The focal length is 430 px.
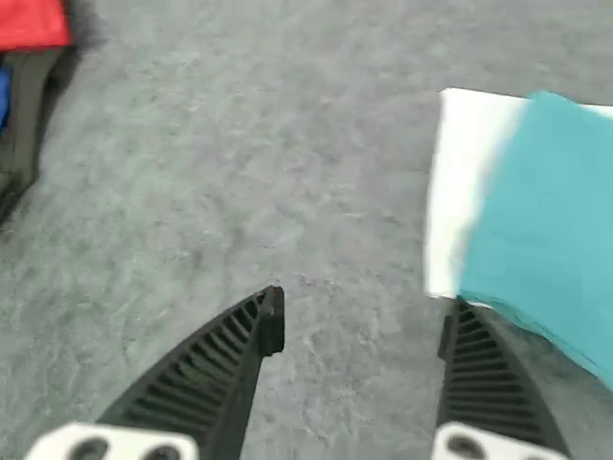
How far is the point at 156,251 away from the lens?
30.1 centimetres

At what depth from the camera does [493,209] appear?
0.249 m

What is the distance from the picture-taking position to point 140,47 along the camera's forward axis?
34.0 centimetres

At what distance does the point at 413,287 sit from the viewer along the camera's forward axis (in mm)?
275

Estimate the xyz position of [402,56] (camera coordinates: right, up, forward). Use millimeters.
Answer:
(71, 120, 310)

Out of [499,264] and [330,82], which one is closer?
[499,264]

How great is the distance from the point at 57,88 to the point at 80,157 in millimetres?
63

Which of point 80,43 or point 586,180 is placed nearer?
point 586,180

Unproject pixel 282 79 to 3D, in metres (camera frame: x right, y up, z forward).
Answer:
(-0.015, 0.107, 0.319)

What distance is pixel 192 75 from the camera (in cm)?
33.0

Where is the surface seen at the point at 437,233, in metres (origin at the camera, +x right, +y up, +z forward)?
(0.083, -0.005, 0.269)

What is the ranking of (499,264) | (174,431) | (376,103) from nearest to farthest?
(174,431) → (499,264) → (376,103)

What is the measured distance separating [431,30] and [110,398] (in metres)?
0.332

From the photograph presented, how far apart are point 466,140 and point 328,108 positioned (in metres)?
0.097

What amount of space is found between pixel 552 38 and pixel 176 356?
322mm

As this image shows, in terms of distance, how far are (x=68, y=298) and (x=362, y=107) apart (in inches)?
9.54

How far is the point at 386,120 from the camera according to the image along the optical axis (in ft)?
0.990

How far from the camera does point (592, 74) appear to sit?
0.289 metres

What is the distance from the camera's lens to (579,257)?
0.238 metres

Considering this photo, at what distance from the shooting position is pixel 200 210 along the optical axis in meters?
0.305

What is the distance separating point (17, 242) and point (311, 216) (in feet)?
0.694

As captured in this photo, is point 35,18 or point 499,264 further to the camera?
point 35,18

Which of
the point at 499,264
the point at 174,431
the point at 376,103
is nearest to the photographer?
the point at 174,431
